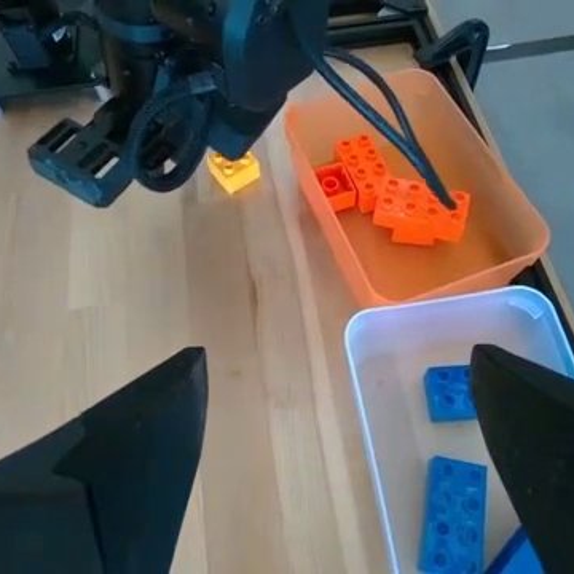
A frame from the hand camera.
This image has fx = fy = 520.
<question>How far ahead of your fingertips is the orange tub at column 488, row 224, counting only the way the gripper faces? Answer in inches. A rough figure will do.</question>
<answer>approximately 11 in</answer>
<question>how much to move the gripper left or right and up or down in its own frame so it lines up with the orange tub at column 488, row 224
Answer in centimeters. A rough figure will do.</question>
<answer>right 13 cm, then down 4 cm</answer>
